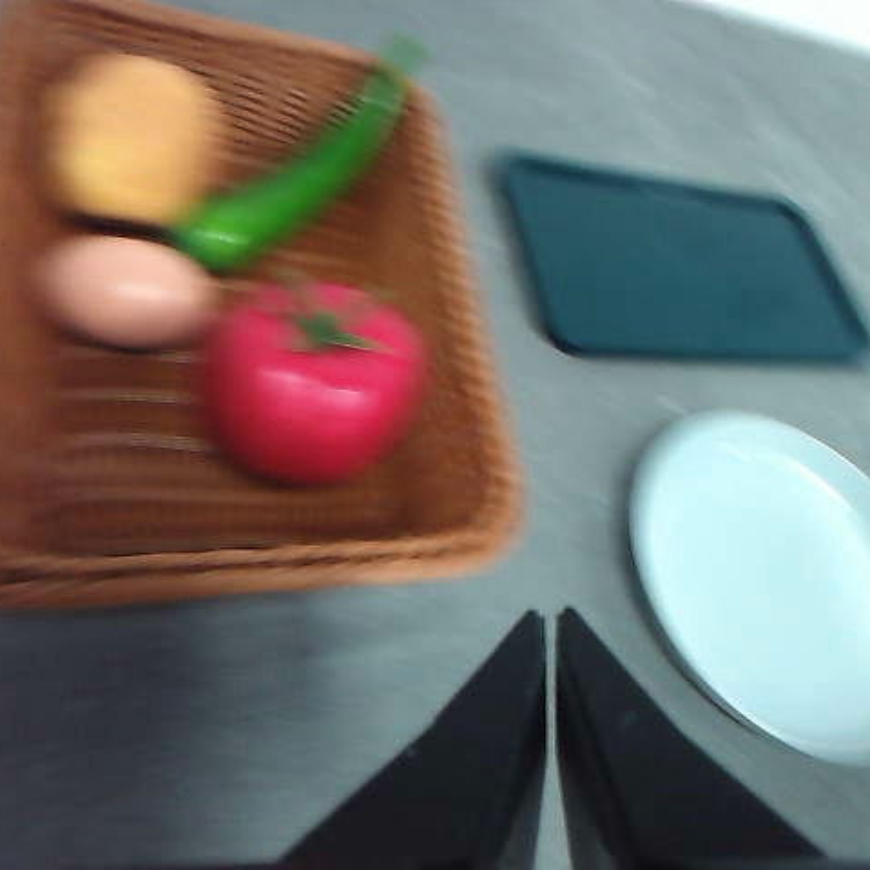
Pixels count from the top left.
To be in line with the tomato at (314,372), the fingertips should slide 8.5 cm left.
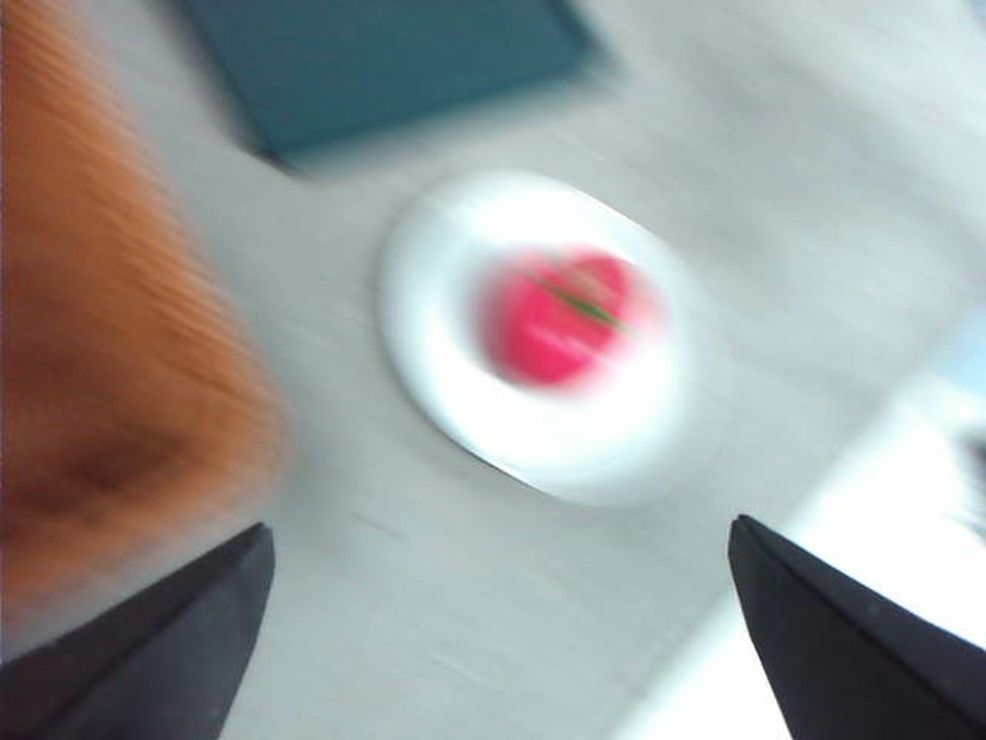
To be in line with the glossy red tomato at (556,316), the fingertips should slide 2.6 cm right.
